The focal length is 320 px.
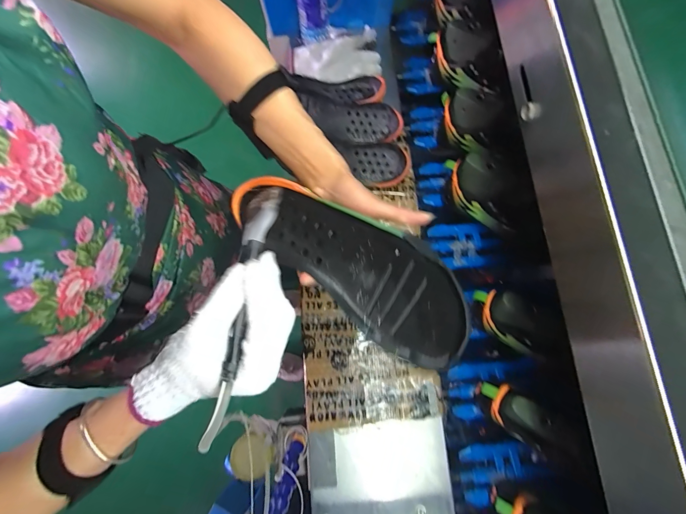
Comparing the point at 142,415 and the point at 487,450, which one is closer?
the point at 142,415

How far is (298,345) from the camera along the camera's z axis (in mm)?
1251

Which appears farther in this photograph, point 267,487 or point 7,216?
point 267,487

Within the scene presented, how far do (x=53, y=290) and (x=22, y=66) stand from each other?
12.8 centimetres

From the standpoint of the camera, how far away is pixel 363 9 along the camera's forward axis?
0.732 meters

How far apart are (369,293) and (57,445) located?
0.299m

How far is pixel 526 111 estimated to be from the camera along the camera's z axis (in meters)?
0.315

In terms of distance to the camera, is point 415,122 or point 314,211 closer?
point 314,211

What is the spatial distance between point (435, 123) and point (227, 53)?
0.513m

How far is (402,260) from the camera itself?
0.309 meters

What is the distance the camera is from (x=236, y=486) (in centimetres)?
104.4

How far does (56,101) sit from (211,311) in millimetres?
160

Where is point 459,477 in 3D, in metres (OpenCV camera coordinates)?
(0.207, 0.393, 0.562)

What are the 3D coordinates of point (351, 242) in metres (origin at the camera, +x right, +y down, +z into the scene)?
(0.009, -0.015, 0.324)

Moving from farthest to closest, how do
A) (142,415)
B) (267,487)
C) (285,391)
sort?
1. (285,391)
2. (267,487)
3. (142,415)

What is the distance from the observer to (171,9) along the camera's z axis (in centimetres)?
28.4

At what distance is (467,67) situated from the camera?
64.7cm

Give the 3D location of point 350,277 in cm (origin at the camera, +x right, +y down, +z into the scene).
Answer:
(0.7, 2.1, 32.3)

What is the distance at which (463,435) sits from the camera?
0.751 metres

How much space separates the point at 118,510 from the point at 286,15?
206.2 centimetres

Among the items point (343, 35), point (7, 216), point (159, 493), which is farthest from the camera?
point (159, 493)

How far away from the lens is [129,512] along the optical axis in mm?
1423

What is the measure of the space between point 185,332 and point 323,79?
0.631 metres
